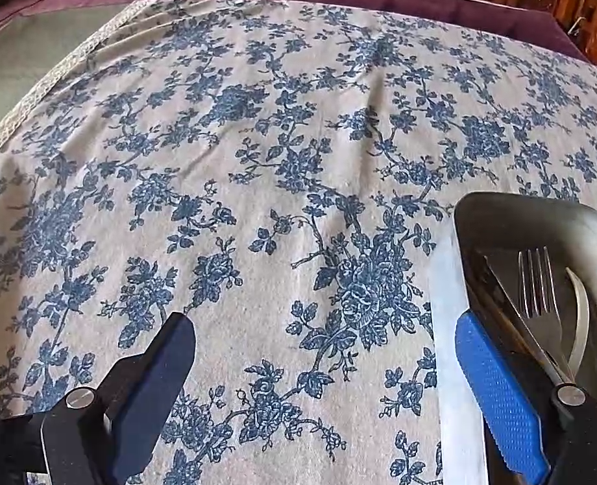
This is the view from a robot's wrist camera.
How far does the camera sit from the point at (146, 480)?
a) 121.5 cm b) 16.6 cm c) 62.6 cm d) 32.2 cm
b

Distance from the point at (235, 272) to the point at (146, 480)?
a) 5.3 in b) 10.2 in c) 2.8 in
a

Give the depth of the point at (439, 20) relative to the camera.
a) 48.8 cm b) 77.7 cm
b

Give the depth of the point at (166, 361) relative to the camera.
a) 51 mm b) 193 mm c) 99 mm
c

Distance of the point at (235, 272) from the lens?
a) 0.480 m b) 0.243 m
b

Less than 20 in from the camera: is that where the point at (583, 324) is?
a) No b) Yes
b

